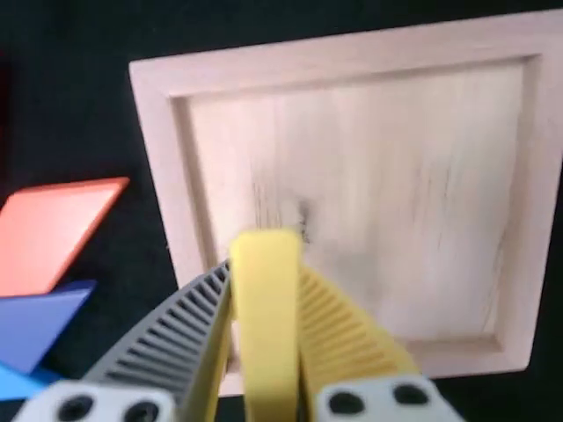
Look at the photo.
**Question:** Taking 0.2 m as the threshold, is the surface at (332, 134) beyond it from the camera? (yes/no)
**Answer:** No

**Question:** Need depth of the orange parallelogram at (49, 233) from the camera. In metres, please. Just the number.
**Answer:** 0.128

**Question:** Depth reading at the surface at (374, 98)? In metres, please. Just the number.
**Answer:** 0.111

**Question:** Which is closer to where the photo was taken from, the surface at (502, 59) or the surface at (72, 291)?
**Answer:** surface at (502, 59)

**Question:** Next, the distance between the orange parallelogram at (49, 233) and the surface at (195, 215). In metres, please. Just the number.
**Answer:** 0.047

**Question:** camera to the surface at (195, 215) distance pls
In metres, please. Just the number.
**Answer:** 0.125

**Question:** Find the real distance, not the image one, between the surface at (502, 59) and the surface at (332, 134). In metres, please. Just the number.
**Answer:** 0.048

